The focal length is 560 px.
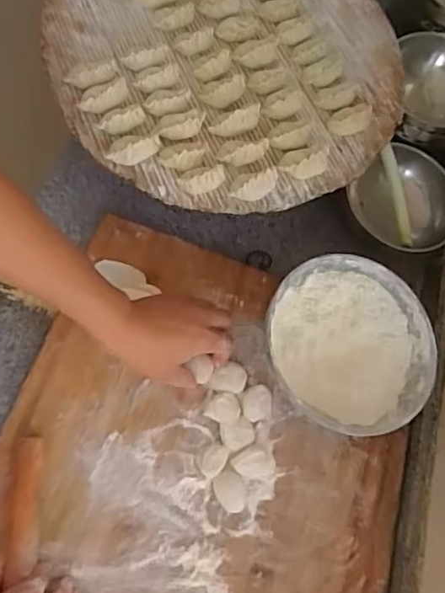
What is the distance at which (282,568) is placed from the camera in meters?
0.58

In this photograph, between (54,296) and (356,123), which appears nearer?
(54,296)

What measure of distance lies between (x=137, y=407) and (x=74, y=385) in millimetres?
68

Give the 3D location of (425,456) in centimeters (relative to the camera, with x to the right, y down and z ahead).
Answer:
(20.5, 15.6, 63.0)

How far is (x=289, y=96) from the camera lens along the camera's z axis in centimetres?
58.1

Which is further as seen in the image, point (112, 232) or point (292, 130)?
point (112, 232)

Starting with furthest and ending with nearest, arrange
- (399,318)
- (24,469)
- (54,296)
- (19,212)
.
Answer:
(399,318)
(24,469)
(54,296)
(19,212)

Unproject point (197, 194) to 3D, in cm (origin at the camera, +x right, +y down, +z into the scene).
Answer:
(-2.5, -10.4, 55.5)

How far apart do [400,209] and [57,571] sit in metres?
0.52

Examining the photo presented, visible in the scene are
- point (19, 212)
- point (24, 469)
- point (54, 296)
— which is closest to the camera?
point (19, 212)

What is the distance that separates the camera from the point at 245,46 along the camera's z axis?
59.3 centimetres

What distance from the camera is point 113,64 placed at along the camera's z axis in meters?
0.57

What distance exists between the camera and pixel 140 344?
1.691 feet

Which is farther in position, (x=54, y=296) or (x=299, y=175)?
(x=299, y=175)

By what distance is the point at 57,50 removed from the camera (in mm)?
570

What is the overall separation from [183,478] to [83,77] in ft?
1.36

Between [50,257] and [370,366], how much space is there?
0.34m

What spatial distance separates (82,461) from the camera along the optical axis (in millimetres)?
571

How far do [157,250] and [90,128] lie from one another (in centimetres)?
16.1

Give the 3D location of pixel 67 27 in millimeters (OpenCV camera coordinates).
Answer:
(-176, -305, 584)

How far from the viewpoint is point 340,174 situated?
1.944ft

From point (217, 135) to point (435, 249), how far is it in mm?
286

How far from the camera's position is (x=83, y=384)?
23.14 inches
